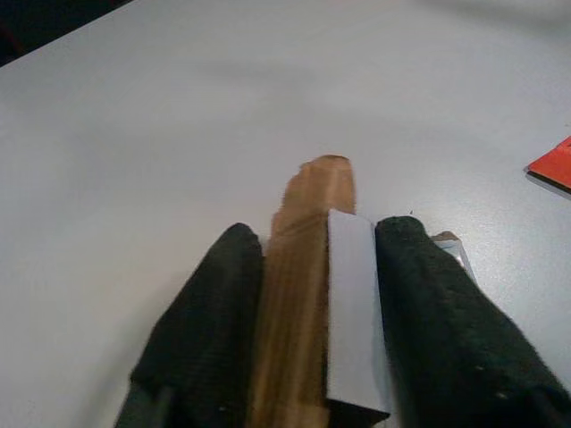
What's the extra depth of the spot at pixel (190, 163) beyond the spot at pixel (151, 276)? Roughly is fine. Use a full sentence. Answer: Seen from the camera, the spot at pixel (190, 163) lies further off than the spot at pixel (151, 276) by about 4 cm.
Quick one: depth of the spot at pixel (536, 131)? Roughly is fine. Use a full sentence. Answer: The distance from the camera to the spot at pixel (536, 131) is 13 cm.
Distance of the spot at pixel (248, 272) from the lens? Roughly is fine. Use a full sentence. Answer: Looking through the camera, the spot at pixel (248, 272) is about 8 cm away.
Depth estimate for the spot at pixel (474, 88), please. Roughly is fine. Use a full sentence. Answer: The distance from the camera to the spot at pixel (474, 88) is 16 cm.
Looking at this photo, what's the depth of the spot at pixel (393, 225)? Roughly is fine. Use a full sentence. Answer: The spot at pixel (393, 225) has a depth from the camera of 9 cm.
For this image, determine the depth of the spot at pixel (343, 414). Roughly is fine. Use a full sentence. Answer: The z-distance from the camera to the spot at pixel (343, 414) is 6 cm.
